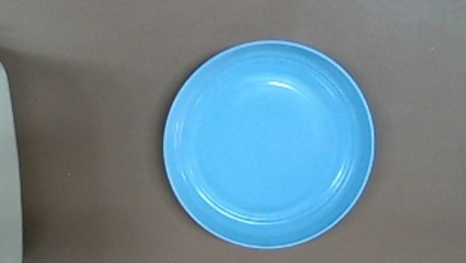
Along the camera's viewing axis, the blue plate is 553mm out.
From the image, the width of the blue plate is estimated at 198mm.
